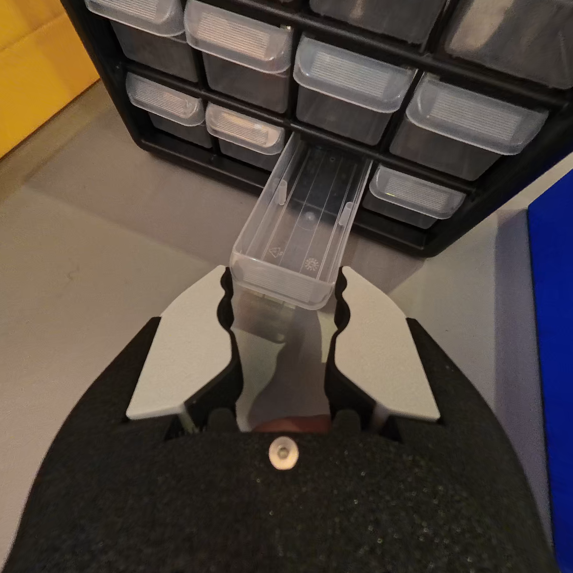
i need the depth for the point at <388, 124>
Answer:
Approximately 13.2 centimetres.
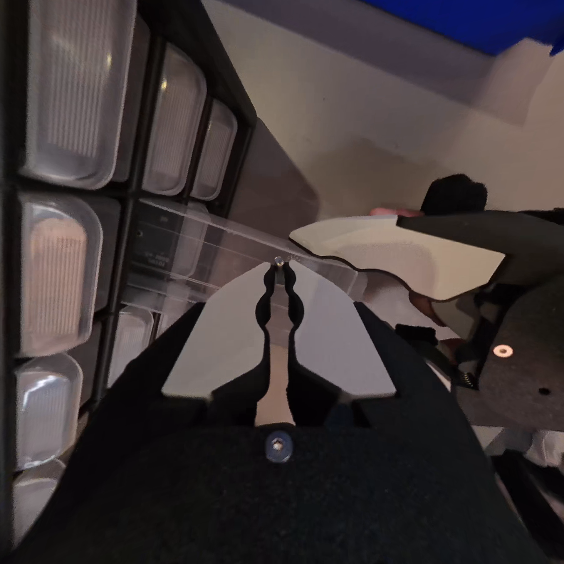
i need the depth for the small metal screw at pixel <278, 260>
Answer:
Approximately 13.1 centimetres.
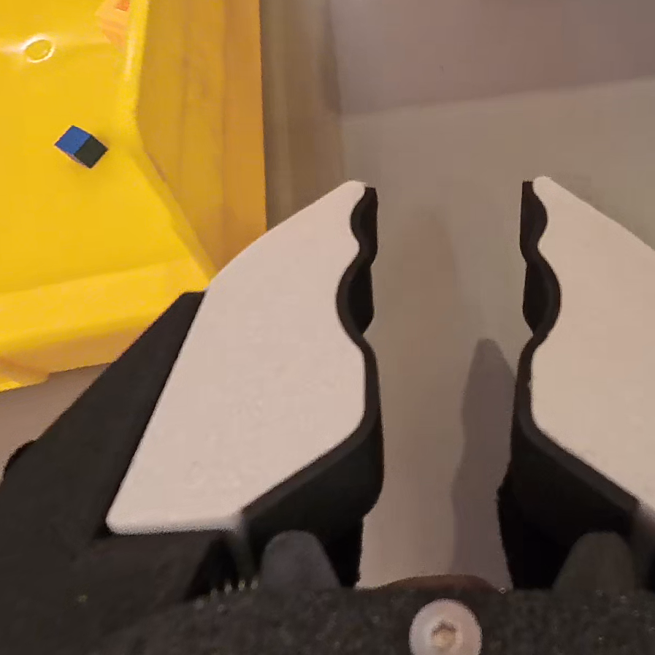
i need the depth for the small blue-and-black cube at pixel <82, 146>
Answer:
Approximately 23.5 centimetres.
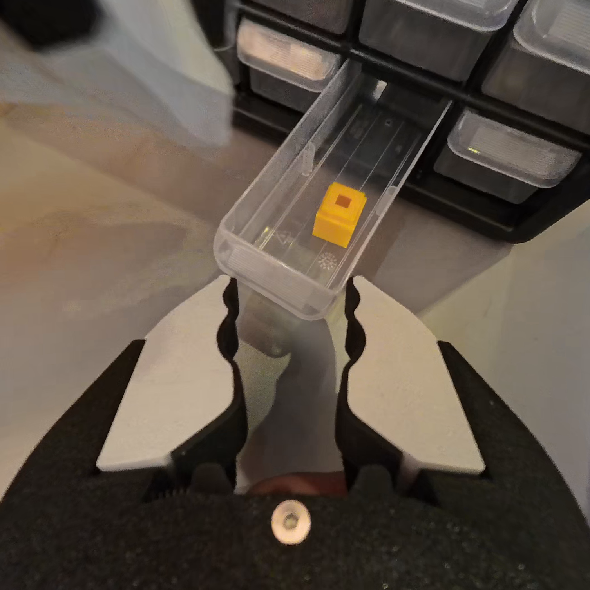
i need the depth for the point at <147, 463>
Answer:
Approximately 6.0 centimetres.
